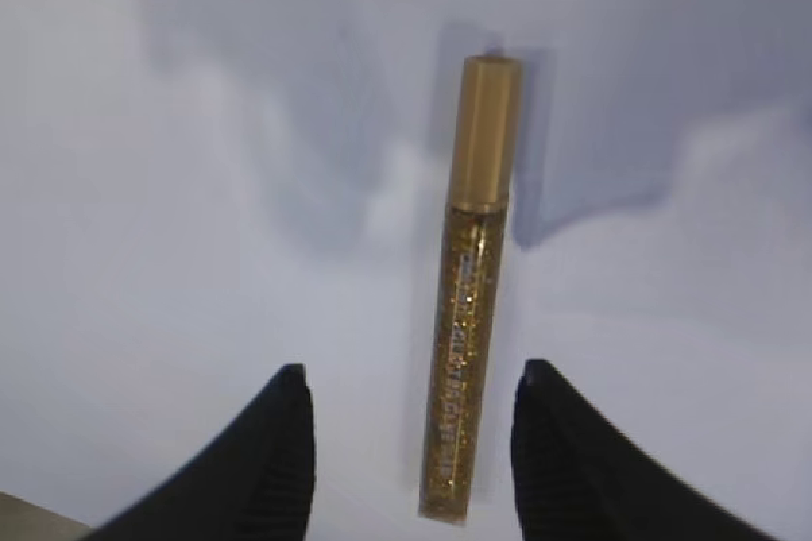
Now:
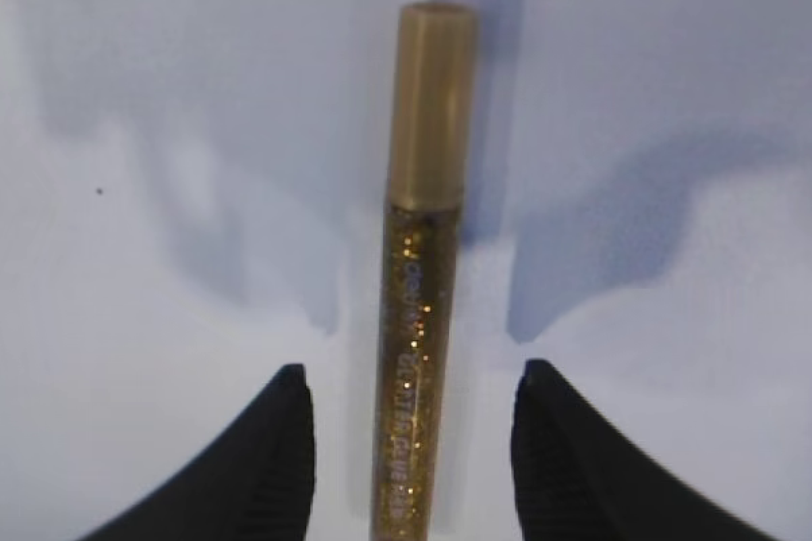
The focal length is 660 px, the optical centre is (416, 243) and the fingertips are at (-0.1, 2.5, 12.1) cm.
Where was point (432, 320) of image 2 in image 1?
[480, 302]
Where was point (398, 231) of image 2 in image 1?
[456, 228]
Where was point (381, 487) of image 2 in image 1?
[431, 449]
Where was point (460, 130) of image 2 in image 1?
[506, 151]
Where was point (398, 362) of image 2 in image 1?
[451, 336]
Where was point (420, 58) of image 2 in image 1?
[478, 95]
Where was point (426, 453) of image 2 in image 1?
[471, 419]
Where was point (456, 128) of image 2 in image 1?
[503, 150]
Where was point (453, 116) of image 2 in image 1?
[502, 141]
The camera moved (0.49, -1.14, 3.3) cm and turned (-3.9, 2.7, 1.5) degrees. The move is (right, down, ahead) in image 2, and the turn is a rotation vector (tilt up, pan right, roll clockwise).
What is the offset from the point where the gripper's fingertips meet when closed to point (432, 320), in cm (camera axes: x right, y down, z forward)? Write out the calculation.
Same point in image 1: (480, 302)
Lens distortion: small
With the camera's turn undone = (480, 302) rotated by (3.9, -2.7, -1.5) degrees = (449, 256)
Parallax in y = 256 - 320 = -64 px
Pixels from centre = 256 - 243 = 13 px
Depth = (focal length × move down - pixels from centre × move ahead) / parallax = (660 × (-1.14) - 13 × 3.3) / (-64) = (-752.4 - 42.9) / (-64) = -795.3 / (-64) = 12.4 cm
Right of the camera = (x - centre x) × depth / focal length = (432 - 416) × 12.4 / 660 = 0.3 cm
Down from the camera = (y - centre y) × depth / focal length = (320 - 243) × 12.4 / 660 = 1.4 cm
Offset = (right, down, depth) - fingertips = (0.3, 1.4, 12.4) - (-0.1, 2.5, 12.1) = (0.4, -1.1, 0.3) cm
Would closing now pinch that exact spot? maybe
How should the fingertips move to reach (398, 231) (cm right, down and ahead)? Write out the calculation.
Same point in image 1: (456, 228)
Lens distortion: small
With the camera's turn undone = (456, 228) rotated by (3.9, -2.7, -1.5) degrees = (424, 182)
Parallax in y = 182 - 231 = -49 px
Pixels from centre = 182 - 243 = -61 px
Depth = (focal length × move down - pixels from centre × move ahead) / parallax = (660 × (-1.14) - (-61) × 3.3) / (-49) = (-752.4 - (-201.3)) / (-49) = -551.1 / (-49) = 11.2 cm
Right of the camera = (x - centre x) × depth / focal length = (398 - 416) × 11.2 / 660 = -0.3 cm
Down from the camera = (y - centre y) × depth / focal length = (231 - 243) × 11.2 / 660 = -0.2 cm
Offset = (right, down, depth) - fingertips = (-0.3, -0.2, 11.2) - (-0.1, 2.5, 12.1) = (-0.2, -2.7, -0.9) cm
Would closing now pinch that exact spot? no
